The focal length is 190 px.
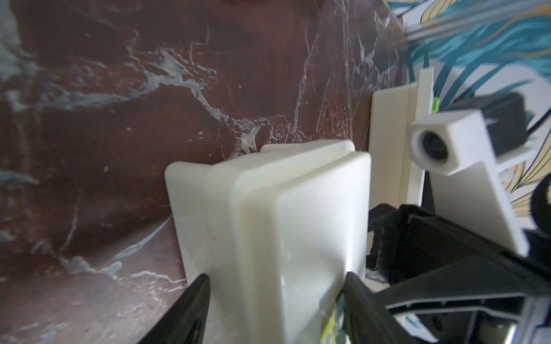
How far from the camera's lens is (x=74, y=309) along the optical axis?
0.299 feet

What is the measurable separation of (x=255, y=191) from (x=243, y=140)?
9.7cm

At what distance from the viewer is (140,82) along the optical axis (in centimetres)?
10.0

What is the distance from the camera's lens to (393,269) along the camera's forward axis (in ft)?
0.561

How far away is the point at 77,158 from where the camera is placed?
0.284 ft

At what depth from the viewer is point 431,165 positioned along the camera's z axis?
125mm

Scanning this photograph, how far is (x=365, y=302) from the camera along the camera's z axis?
73 millimetres

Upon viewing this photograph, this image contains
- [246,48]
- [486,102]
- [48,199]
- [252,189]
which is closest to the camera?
[252,189]

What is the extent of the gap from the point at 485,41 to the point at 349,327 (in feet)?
2.216

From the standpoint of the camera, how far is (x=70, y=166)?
8.5 centimetres

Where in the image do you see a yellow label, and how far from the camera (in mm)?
(328, 332), 86 mm

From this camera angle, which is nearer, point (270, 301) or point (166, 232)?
point (270, 301)

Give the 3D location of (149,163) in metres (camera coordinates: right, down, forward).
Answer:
(-0.070, -0.004, 0.107)

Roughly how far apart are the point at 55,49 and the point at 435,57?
71.1 cm

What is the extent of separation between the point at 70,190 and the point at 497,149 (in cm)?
21.4

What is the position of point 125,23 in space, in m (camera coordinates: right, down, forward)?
(-0.072, -0.067, 0.093)

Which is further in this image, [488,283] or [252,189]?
[488,283]

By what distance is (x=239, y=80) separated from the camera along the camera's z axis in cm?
14.3
